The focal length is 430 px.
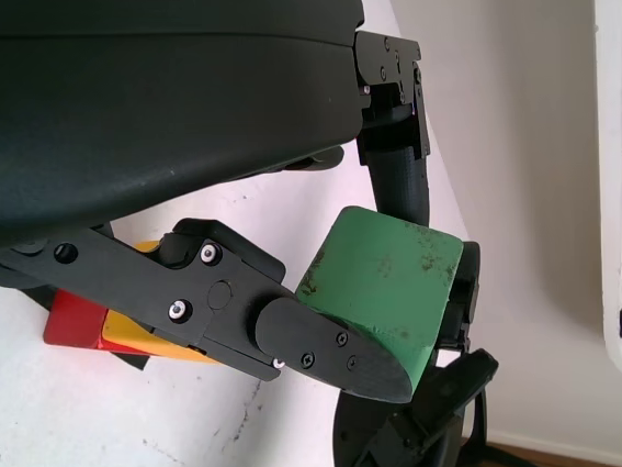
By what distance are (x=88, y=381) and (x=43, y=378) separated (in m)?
0.03

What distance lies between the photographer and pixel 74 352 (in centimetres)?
23.4

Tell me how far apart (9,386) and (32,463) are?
0.04 m

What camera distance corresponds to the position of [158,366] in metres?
0.28

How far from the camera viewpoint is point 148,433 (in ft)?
0.90

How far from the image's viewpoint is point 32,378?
0.21 meters

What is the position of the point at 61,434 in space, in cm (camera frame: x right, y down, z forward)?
(-13.0, 10.5, 22.7)

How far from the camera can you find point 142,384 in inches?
10.64

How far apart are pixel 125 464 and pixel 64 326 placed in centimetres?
10.3

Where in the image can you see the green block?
[385,281]

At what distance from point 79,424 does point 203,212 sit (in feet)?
0.49

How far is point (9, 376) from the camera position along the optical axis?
0.677ft

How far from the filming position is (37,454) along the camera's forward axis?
0.22 metres

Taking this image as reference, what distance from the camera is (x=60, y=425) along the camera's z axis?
227mm

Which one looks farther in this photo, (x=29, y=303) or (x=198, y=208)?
(x=198, y=208)

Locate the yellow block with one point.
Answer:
(149, 340)

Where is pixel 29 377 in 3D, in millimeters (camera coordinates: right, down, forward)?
(-138, 70, 214)
